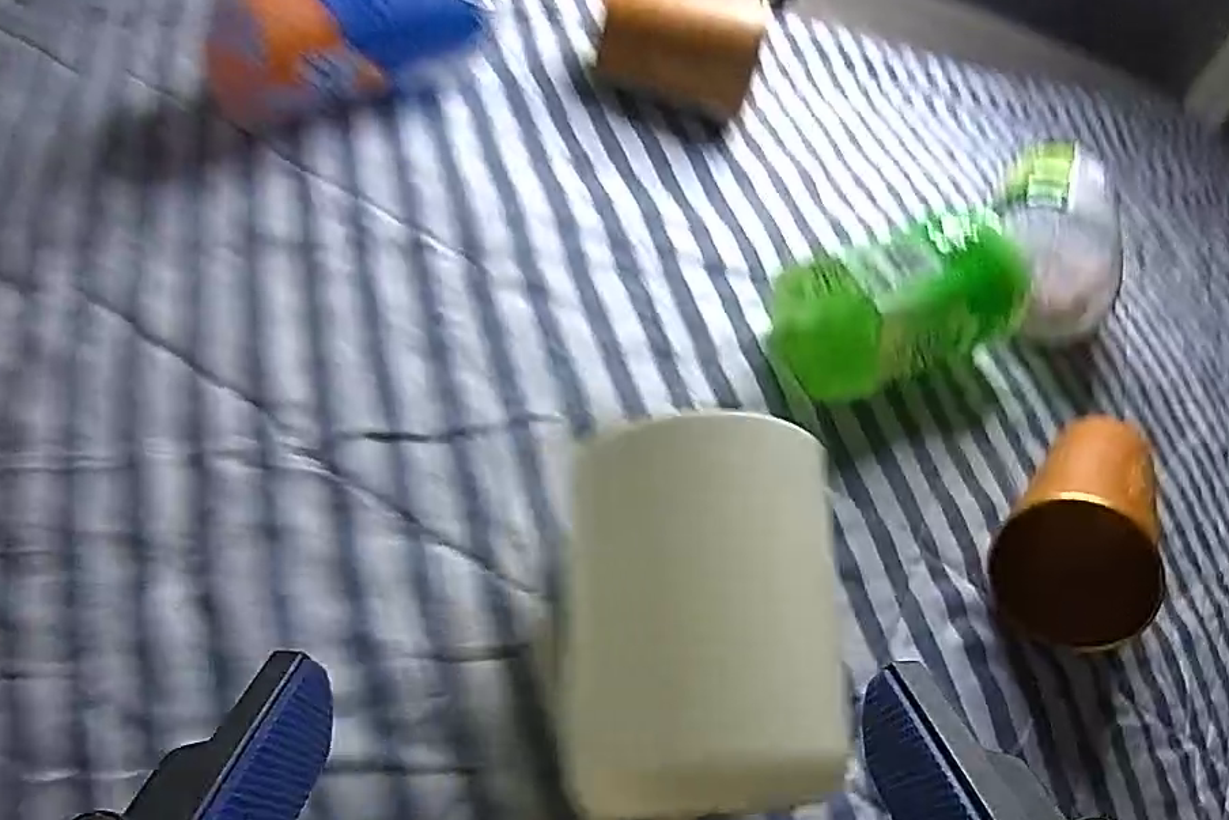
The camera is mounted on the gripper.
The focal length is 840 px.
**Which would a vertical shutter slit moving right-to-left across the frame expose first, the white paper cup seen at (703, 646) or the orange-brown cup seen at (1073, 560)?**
the orange-brown cup

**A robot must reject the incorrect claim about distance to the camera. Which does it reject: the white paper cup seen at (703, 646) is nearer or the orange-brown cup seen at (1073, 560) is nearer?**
the orange-brown cup is nearer

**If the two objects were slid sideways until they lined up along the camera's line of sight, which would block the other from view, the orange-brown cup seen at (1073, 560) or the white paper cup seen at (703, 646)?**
the white paper cup

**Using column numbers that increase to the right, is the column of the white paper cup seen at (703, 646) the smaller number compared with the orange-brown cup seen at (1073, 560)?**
yes

